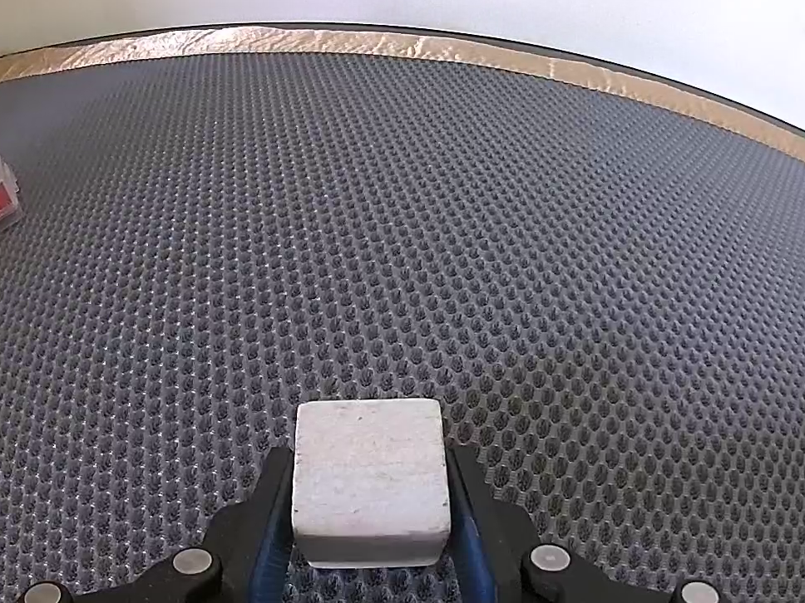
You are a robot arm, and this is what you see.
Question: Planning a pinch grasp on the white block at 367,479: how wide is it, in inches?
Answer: That'd be about 1.3 inches.

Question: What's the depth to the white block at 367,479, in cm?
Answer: 10.5 centimeters.

